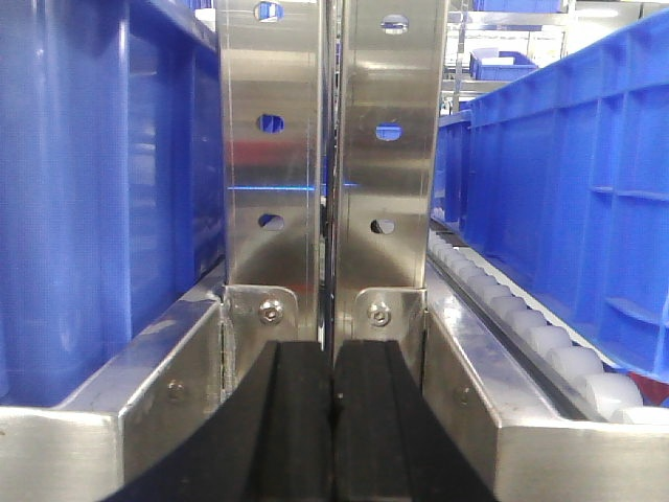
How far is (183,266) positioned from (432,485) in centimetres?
28.2

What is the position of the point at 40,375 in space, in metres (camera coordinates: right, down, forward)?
(-0.117, 0.062, 0.218)

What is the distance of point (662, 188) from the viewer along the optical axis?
0.236 metres

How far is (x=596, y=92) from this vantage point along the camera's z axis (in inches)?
11.10

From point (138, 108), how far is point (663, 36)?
23.8 centimetres

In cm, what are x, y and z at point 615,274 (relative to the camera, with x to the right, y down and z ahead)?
(14.5, 2.3, 25.9)

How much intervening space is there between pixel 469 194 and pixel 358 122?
37.0cm

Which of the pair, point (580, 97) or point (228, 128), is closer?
point (228, 128)

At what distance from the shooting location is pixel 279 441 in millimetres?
80

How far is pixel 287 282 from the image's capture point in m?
0.210

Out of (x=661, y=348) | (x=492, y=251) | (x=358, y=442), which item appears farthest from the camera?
(x=492, y=251)

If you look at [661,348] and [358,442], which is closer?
[358,442]

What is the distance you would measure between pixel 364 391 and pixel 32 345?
0.179 metres

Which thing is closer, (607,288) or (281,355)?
(281,355)

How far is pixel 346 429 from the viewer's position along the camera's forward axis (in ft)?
0.258

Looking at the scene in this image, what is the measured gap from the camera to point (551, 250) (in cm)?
33.7

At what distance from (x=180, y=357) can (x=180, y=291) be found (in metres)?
0.103

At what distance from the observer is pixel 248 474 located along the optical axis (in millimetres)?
67

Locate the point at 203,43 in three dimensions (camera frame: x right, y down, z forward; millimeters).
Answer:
(-74, -115, 327)

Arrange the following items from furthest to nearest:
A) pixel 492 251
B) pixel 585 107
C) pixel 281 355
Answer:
pixel 492 251 → pixel 585 107 → pixel 281 355

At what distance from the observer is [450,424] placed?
0.772 feet

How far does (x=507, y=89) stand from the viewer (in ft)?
1.619

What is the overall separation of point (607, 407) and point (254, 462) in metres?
0.250
